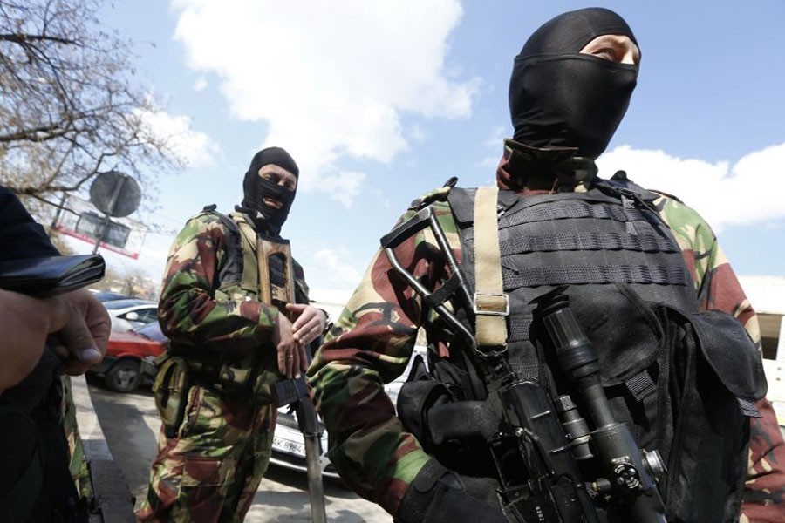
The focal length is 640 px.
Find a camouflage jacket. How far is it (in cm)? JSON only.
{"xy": [212, 297], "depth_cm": 167.5}
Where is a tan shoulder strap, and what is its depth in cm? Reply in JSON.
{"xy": [489, 274], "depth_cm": 90.8}
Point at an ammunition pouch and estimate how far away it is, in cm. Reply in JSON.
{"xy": [171, 391], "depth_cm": 160.7}
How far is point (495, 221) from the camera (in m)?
0.959
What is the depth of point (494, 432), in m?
0.821
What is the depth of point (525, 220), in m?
0.971
